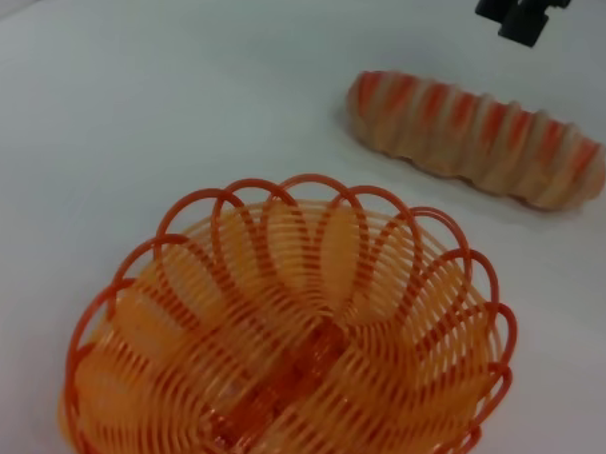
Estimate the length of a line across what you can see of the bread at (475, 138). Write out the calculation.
Physical size ~ 4.6 cm
Edges: (464, 178), (489, 96)
Size in pixels = sqrt((489 - 464)**2 + (178 - 96)**2) = 86 px
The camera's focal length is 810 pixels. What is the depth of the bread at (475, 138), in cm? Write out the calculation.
Distance from the camera = focal length * physical size / size in pixels = 810 * 4.6 / 86 = 43.3 cm
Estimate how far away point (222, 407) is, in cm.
29.2
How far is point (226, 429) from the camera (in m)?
0.286
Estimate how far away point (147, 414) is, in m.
0.280
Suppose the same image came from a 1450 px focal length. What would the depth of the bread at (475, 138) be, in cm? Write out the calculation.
Distance from the camera = focal length * physical size / size in pixels = 1450 * 4.6 / 86 = 77.6 cm
